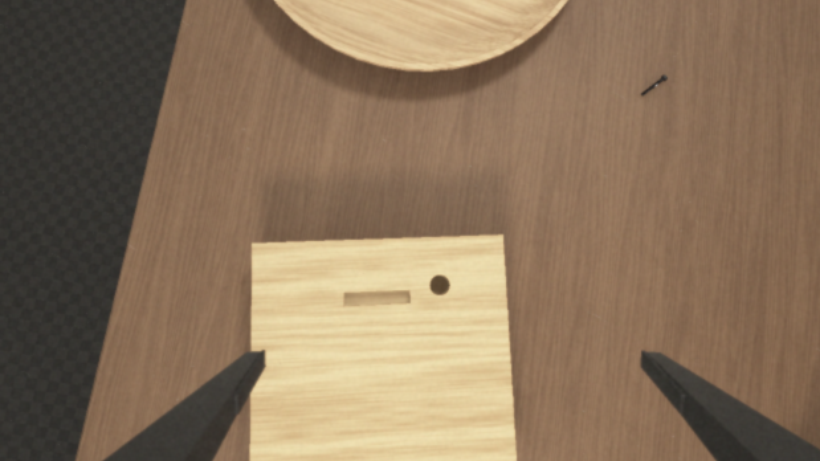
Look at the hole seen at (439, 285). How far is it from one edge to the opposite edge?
14 mm

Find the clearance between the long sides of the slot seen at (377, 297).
9 mm

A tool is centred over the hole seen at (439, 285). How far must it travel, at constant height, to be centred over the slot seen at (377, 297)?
43 mm

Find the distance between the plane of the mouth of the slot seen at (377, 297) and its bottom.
6 mm

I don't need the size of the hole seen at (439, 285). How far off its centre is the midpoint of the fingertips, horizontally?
25 mm

